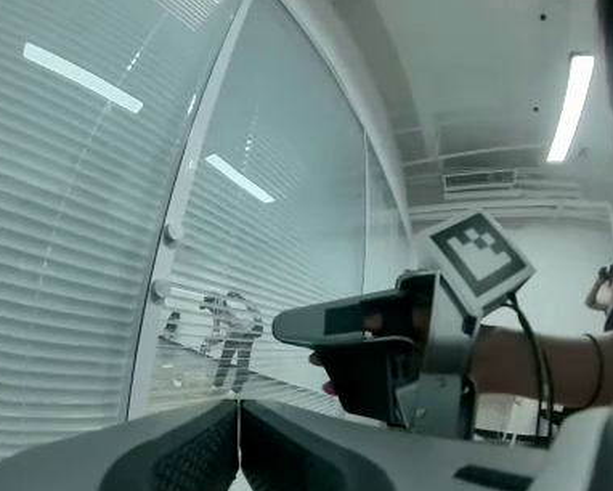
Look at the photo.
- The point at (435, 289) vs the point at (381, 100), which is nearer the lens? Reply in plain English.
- the point at (435, 289)
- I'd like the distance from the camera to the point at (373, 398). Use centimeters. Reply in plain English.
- 17.0 centimeters or so.
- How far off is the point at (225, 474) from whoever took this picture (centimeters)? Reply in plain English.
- Roughly 7.4 centimeters from the viewpoint.
